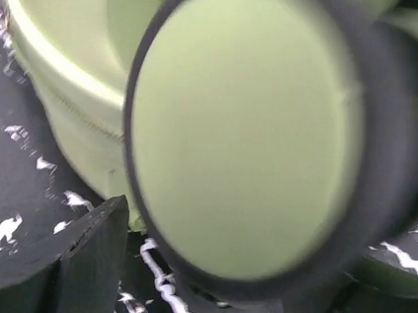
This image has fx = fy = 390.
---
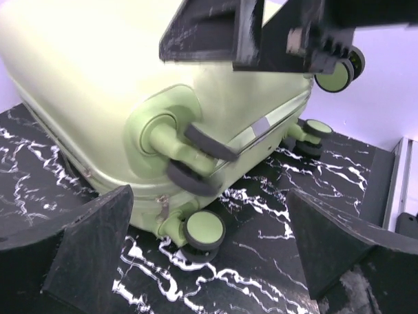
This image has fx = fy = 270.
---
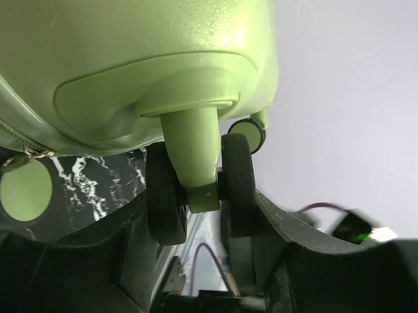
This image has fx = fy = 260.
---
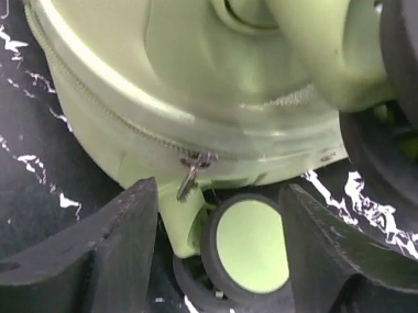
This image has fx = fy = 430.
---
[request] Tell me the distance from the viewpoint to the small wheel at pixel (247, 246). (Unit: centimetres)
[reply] That's 21.2 cm.
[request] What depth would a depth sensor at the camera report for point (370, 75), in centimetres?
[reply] It's about 8.1 cm away.
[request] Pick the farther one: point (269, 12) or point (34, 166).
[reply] Point (34, 166), by depth.
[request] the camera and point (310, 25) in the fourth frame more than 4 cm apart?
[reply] yep
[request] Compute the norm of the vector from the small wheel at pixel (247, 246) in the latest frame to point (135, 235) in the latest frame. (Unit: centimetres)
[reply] 11.3 cm
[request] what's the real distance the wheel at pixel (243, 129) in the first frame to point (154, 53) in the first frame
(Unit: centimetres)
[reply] Close to 2.4 cm.
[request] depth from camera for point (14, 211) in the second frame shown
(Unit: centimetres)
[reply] I'd estimate 40.6 cm.
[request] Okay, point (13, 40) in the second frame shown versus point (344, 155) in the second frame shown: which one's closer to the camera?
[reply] Point (13, 40) in the second frame shown is the nearer one.
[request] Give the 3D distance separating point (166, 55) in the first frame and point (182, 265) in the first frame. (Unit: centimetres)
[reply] About 3.6 cm, straight-line.
